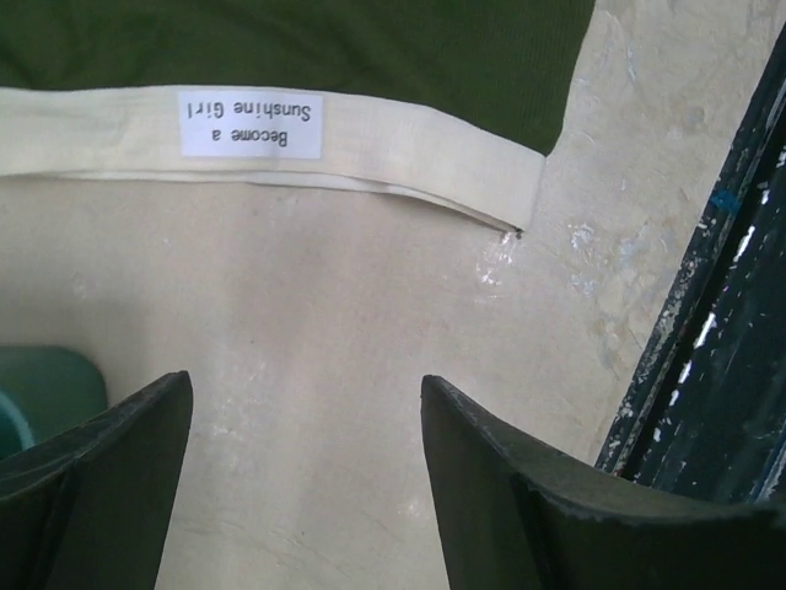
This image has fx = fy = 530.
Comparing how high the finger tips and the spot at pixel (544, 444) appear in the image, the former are higher.
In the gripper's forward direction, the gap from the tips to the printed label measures 14.0 cm.
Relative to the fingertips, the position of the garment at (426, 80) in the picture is higher.
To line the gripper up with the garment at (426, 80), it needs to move 5.1 cm to the right.
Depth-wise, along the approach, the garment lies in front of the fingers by 15.3 cm.
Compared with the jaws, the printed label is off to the left.
